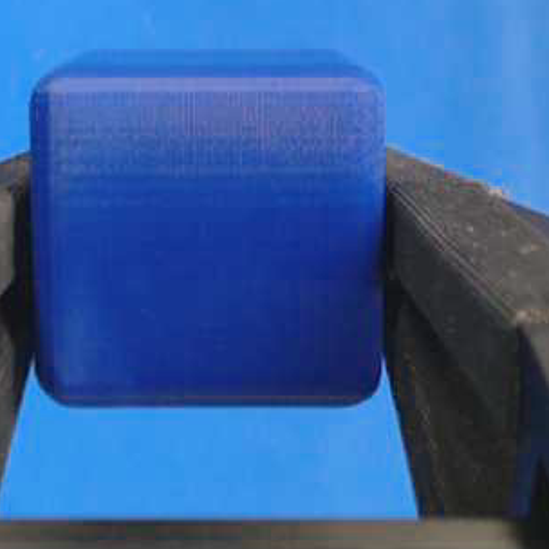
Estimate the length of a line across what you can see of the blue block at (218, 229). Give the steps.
Physical size ≈ 4.2 cm
Opposite edges: (31, 229), (383, 229)
Size in the image = 383 - 31 = 352 px
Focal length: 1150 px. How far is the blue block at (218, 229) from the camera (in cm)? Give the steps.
Distance = focal length * physical size / size in the image = 1150 * 4.2 / 352 = 13.7 cm
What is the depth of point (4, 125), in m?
0.35
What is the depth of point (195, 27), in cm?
35.0
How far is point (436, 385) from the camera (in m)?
0.13
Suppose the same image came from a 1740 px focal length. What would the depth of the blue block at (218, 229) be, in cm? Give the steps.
Distance = focal length * physical size / size in the image = 1740 * 4.2 / 352 = 20.8 cm
